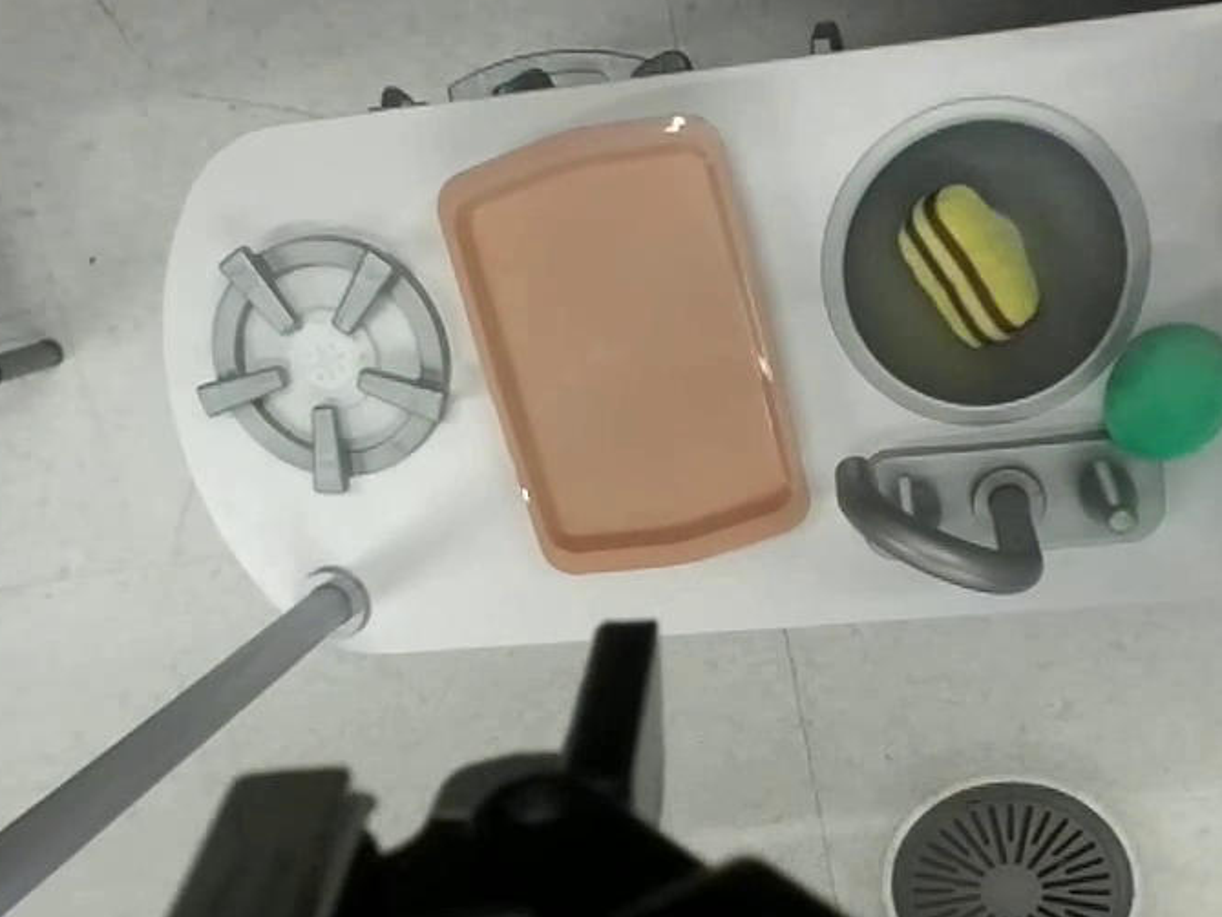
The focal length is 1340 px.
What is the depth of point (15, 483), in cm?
133.6
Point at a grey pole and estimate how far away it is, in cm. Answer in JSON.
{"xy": [117, 780], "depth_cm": 56.9}
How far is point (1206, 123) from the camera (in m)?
0.652
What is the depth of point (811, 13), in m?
1.095
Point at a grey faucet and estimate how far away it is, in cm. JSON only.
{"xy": [965, 559], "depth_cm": 56.8}
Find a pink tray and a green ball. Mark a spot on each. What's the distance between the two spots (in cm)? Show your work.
Pink tray: pixel (625, 342), depth: about 70.1 cm
Green ball: pixel (1171, 391), depth: about 64.6 cm
Gap in the image plane: about 27.2 cm
Depth gap = 70.1 - 64.6 = 5.5 cm
Total distance = sqrt(gap in the image plane^2 + depth gap^2) = sqrt(27.2^2 + 5.5^2) = 27.8 cm
